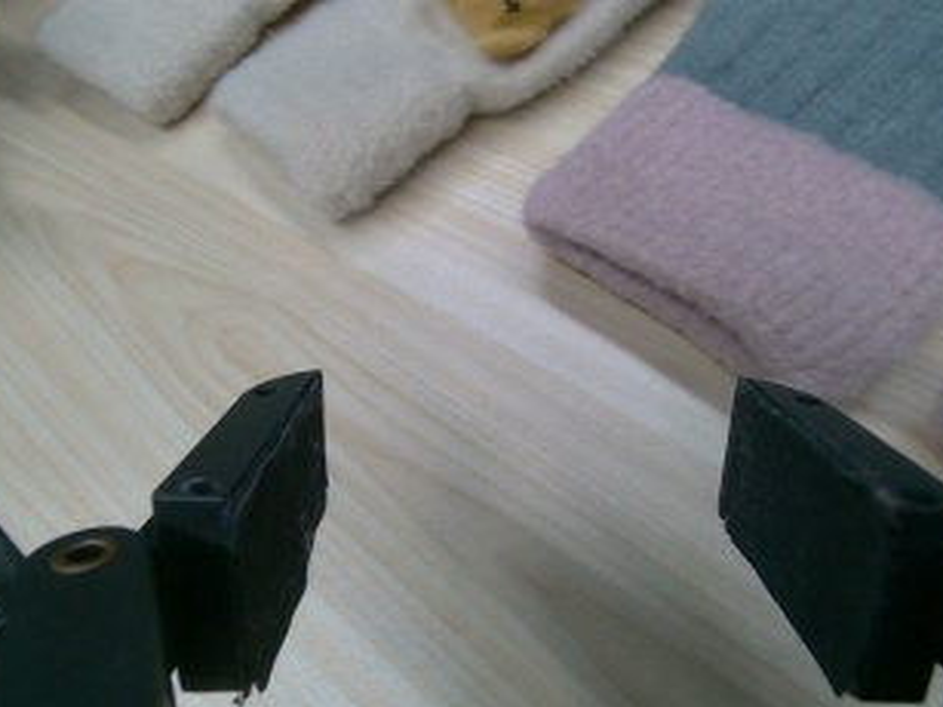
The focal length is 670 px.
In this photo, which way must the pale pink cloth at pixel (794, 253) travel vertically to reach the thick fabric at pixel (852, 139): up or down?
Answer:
Up
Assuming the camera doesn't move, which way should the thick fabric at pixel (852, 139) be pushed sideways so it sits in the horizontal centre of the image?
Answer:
Left
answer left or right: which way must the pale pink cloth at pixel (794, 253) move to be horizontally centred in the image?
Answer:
Left
